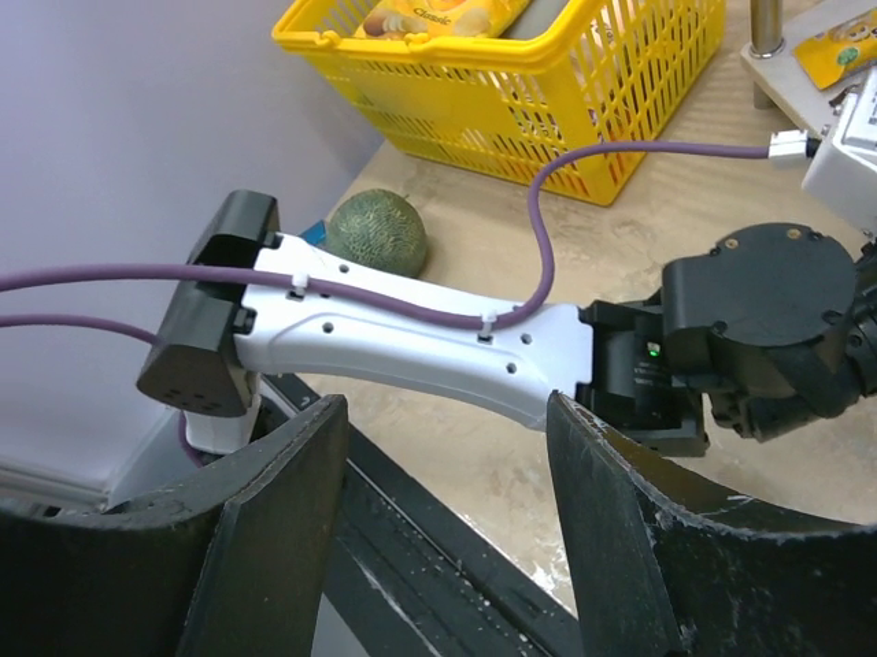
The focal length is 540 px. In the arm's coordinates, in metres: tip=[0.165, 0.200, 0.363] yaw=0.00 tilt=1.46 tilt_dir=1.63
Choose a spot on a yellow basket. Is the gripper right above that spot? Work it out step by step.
Yellow basket: pixel (488, 106)
Going straight down, the gripper lands at: (671, 574)
Offset right in the picture ≈ -0.056 m
Offset up in the picture ≈ 0.406 m
Picture right, in the arm's axes = (cos(yaw), sin(yaw)) = (cos(0.00), sin(0.00)) = (1.000, 0.000)
Picture up, in the arm's axes = (-sin(yaw), cos(yaw)) = (0.000, 1.000)
Move = offset right × picture right + offset up × picture up = -0.056 × (1.000, 0.000) + 0.406 × (0.000, 1.000) = (-0.056, 0.406) m
New position = tip + move = (0.165, 0.200) + (-0.056, 0.406) = (0.109, 0.606) m
Distance to move = √((-0.056)² + 0.406²) = 0.410 m
Lined up (within 0.02 m)? 0.410 ≥ 0.02, so no
